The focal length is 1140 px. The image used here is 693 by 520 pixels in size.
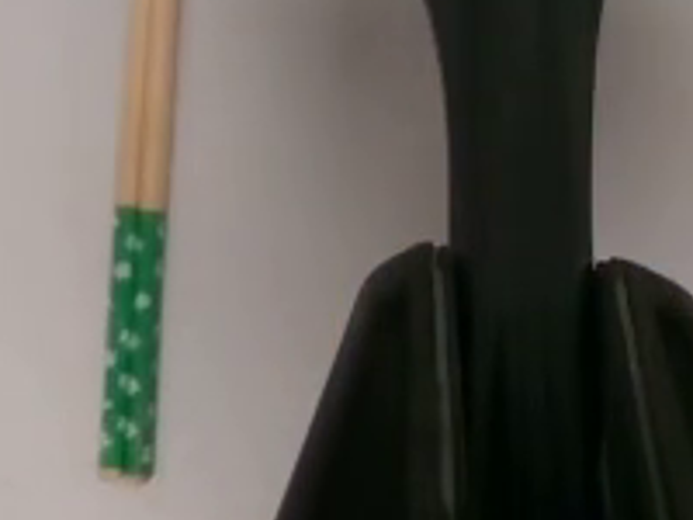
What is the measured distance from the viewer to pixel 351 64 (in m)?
0.34

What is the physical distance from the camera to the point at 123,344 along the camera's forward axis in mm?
333

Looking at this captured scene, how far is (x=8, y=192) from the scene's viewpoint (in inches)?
13.60

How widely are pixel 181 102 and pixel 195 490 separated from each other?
0.11 m

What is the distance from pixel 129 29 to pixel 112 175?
0.04m

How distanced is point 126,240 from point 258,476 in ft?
0.26

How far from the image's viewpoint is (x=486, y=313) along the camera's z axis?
0.452 feet

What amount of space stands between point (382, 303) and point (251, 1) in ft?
0.73

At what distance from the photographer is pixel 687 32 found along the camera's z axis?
0.968 ft

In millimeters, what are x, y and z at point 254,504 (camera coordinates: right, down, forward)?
(-26, 72, 336)

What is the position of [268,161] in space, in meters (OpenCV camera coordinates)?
(-0.022, -0.029, 0.339)

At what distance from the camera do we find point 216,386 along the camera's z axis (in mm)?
337

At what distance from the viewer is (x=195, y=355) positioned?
337mm

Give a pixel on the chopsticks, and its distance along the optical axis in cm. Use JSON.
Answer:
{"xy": [147, 84], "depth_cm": 33.9}

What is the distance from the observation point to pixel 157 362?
0.34 meters
